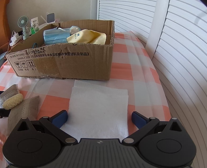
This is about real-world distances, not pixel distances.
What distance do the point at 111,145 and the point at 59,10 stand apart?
3.455 feet

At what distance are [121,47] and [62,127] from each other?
0.898 ft

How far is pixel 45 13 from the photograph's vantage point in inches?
24.94

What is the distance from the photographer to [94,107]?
6.20 inches

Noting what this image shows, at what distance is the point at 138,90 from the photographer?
0.181 meters

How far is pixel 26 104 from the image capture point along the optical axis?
13.0cm

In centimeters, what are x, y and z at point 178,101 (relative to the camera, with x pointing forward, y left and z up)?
(24.0, -23.4, -5.1)

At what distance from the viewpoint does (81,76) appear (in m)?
0.186

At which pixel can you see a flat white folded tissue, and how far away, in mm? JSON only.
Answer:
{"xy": [99, 108], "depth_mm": 156}

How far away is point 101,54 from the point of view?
147 millimetres

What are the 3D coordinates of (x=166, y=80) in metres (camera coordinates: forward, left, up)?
(0.279, -0.209, 0.016)

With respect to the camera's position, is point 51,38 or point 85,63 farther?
point 51,38

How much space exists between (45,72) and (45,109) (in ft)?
0.265

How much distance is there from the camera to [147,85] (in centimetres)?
19.4

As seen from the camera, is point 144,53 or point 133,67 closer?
point 133,67

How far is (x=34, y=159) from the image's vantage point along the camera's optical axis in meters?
0.029

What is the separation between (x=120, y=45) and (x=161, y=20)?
0.548 feet

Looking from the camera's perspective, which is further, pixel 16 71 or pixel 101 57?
pixel 16 71
